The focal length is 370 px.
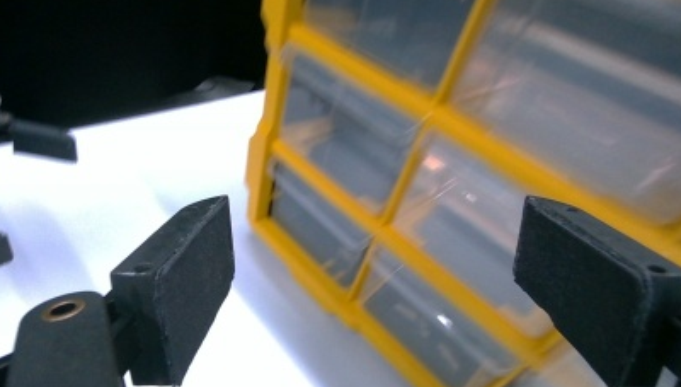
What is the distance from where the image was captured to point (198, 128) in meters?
0.504

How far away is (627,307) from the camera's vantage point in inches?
2.60

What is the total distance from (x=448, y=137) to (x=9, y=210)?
39.1cm

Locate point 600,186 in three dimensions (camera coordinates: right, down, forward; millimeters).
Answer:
(118, -3, 166)

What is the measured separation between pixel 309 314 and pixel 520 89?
249 millimetres

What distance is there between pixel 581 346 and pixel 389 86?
6.76 inches

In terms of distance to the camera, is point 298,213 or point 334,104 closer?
point 334,104

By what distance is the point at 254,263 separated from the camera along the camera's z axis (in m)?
0.360

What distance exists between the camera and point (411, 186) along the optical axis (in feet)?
0.777

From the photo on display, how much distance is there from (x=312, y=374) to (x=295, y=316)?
5.2cm

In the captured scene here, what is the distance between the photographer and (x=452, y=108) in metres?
0.201

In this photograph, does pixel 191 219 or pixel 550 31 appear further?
pixel 550 31

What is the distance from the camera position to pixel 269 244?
363 mm

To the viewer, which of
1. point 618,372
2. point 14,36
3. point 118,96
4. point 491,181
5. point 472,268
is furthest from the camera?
point 118,96

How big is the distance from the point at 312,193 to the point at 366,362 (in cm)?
14.9

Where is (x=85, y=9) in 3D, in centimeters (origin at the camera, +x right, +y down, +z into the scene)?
(-55.1, -39.8, 79.5)

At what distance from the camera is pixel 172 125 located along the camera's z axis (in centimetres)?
49.5

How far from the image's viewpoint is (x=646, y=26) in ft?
0.454

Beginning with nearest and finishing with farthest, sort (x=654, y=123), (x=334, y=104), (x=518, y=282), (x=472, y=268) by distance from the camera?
(x=518, y=282), (x=654, y=123), (x=472, y=268), (x=334, y=104)

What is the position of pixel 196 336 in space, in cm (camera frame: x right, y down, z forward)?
(-3.1, 3.0, 7.8)

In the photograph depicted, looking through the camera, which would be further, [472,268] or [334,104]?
[334,104]

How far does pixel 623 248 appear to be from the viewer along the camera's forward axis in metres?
0.071

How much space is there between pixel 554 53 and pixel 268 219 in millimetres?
283
